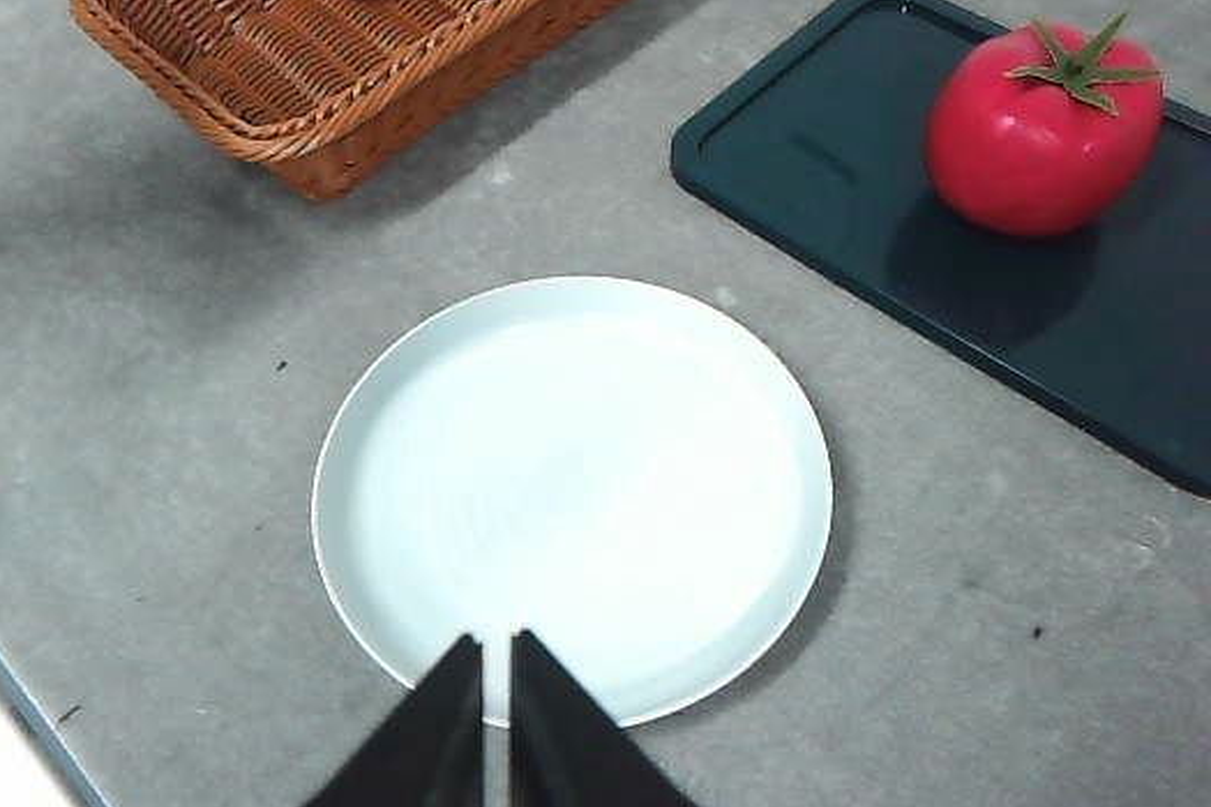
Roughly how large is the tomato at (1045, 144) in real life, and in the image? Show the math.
Actual span ~ 7.8 cm
Edge pixels: (1039, 21), (1050, 233)
Span in pixels = sqrt((1050 - 1039)**2 + (233 - 21)**2) = 212 px
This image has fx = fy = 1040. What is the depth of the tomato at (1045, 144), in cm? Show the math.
Depth = focal length * actual span / span in pixels = 1040 * 7.8 / 212 = 38.3 cm
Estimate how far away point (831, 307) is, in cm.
41.9
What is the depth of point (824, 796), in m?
0.322
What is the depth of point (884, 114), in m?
0.468
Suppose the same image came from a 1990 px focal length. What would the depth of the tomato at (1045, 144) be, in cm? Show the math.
Depth = focal length * actual span / span in pixels = 1990 * 7.8 / 212 = 73.2 cm
